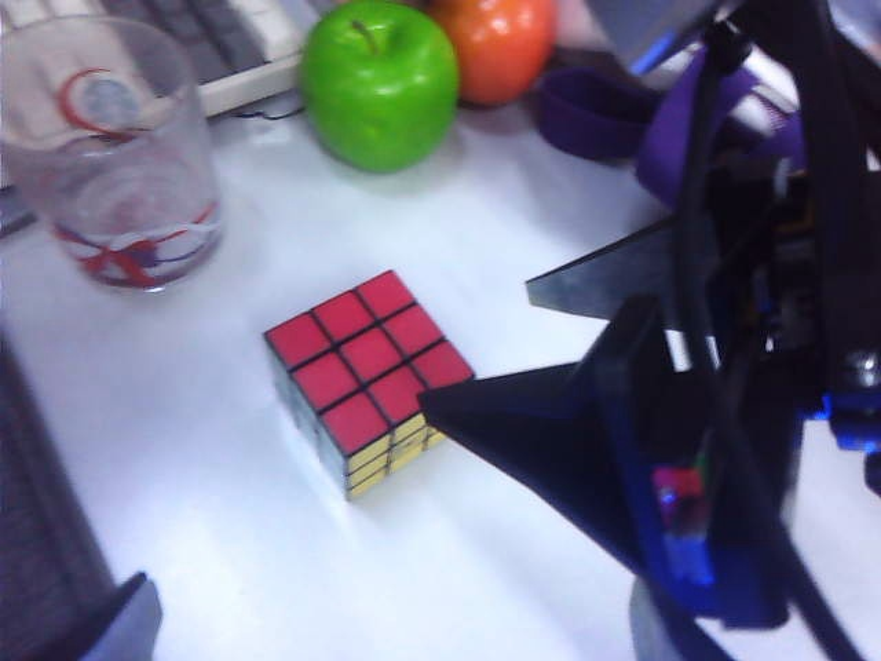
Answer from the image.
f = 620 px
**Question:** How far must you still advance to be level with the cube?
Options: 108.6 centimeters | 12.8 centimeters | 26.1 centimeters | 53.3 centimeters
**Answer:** 12.8 centimeters

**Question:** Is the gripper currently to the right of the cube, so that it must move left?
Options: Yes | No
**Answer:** Yes

